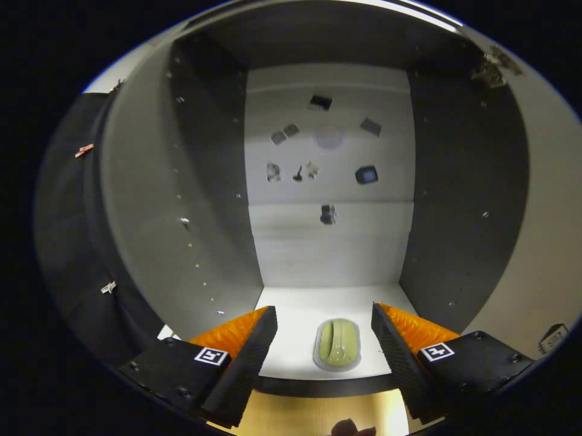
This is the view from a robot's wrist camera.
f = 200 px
Checking: how far is pixel [345, 292] from my camera right now (inches)? Its depth is about 16.4 inches.
From the camera, how far is pixel [200, 112] (inches)? About 8.8 inches.
For the log: distance between pixel [345, 292] and pixel [249, 140] (inches)? I get 17.5 inches.
By what amount is pixel [249, 140] deeper than pixel [442, 214] (inches)? 5.4 inches more distance.
Between pixel [200, 112] and pixel [416, 184], how far is it (inches)? It's about 16.6 inches.
